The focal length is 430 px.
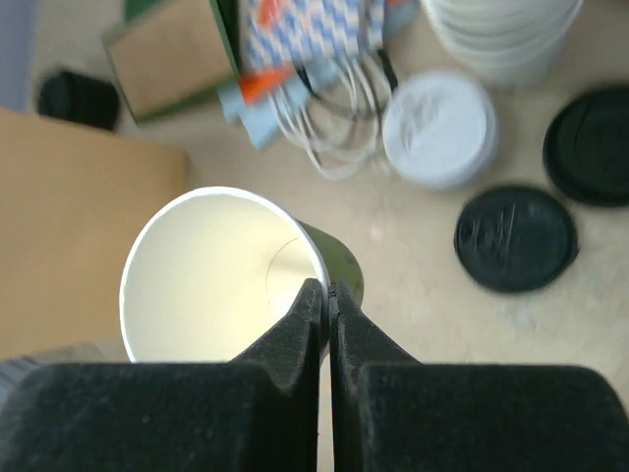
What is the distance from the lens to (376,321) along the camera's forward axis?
401mm

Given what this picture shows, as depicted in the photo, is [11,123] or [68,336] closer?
[11,123]

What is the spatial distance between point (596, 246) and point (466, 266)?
9.7 cm

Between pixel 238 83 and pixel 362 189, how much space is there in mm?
177

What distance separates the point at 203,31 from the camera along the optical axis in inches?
17.01

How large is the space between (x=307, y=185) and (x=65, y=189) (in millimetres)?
218

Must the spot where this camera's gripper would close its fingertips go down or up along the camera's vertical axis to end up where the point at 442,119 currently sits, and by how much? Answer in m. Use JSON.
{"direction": "up", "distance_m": 0.108}

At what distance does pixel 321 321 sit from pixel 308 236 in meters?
0.048

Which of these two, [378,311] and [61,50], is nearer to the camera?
[378,311]

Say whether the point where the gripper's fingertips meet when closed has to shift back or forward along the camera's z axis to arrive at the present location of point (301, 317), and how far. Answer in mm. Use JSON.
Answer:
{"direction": "back", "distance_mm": 45}

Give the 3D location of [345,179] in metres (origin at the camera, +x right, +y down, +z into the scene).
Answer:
(0.031, -0.055, 0.418)

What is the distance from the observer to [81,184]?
0.389 metres

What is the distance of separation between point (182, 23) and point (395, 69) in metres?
0.227

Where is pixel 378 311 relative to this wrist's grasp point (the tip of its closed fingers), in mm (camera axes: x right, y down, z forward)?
(57, 53, 251)

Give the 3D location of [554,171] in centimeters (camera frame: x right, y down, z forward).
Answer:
(17.6, -4.7, 30.5)

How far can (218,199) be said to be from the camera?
16.3cm

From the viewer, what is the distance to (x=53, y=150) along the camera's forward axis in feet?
1.186

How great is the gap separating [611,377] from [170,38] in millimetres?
517

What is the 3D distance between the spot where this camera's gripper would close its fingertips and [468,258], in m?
0.227

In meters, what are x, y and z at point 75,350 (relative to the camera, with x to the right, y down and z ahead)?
(-0.348, 0.167, 0.628)

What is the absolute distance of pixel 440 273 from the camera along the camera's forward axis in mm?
372

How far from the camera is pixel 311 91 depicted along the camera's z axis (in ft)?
1.366

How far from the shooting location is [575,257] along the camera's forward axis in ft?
1.049

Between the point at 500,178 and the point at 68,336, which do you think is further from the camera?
the point at 68,336

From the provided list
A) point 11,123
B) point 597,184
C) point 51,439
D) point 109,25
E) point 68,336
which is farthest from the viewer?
point 109,25

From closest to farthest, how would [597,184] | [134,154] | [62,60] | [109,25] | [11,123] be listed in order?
[597,184] → [11,123] → [134,154] → [109,25] → [62,60]

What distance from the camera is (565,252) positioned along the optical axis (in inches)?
12.16
